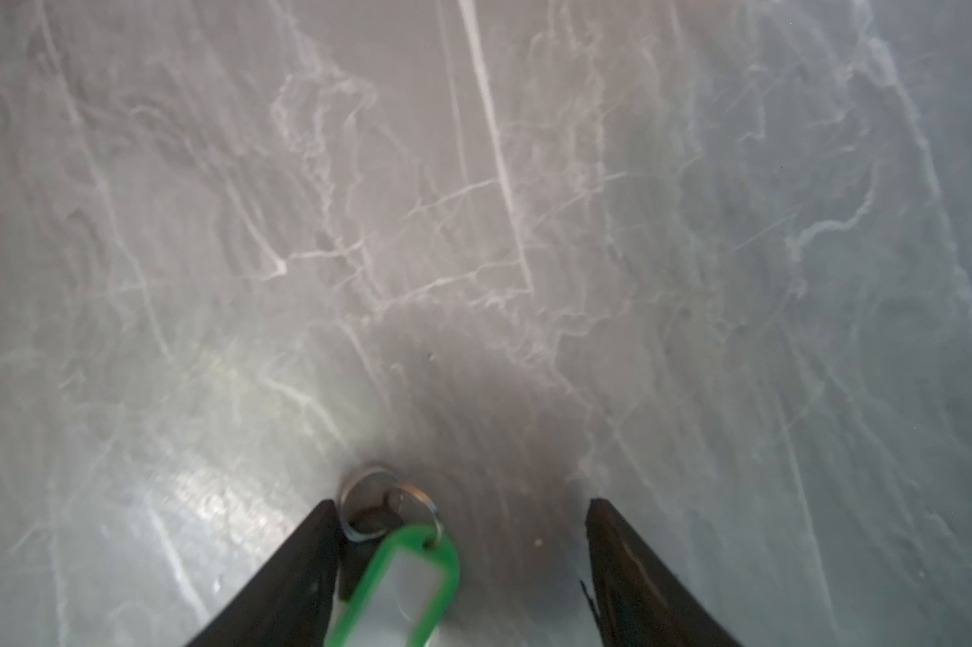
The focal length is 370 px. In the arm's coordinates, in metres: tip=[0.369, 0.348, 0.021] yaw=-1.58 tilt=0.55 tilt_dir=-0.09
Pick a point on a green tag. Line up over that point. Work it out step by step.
Green tag: pixel (405, 590)
Going straight down, the gripper lands at: (458, 505)
Gap right in the image ≈ -0.014 m
Gap up in the image ≈ -0.016 m
Image right, in the arm's axes = (cos(yaw), sin(yaw)) = (cos(-1.58), sin(-1.58)) = (-0.009, -1.000)
Image up, in the arm's axes = (-sin(yaw), cos(yaw)) = (1.000, -0.009)
Move = gap right * image right + gap up * image up = -0.014 * (-0.009, -1.000) + (-0.016) * (1.000, -0.009) = (-0.016, 0.014) m
Goal = tip + move = (0.369, 0.348) + (-0.016, 0.014) = (0.353, 0.362) m
Distance to move = sqrt((-0.016)^2 + 0.014^2) = 0.021 m
Lined up before moving (within 0.02 m)? 0.021 >= 0.02, so no
